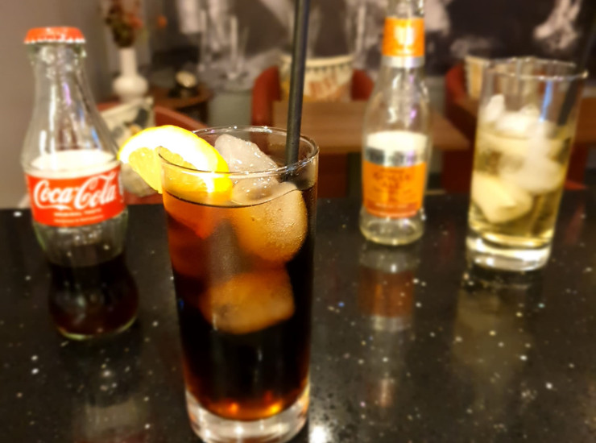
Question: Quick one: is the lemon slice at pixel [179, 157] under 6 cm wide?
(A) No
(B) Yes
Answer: (B)

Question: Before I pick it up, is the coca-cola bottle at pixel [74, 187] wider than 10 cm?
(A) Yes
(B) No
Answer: (B)

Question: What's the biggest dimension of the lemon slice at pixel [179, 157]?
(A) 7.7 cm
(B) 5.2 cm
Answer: (B)

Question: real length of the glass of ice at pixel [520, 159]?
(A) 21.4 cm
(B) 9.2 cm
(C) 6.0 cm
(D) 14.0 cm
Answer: (D)

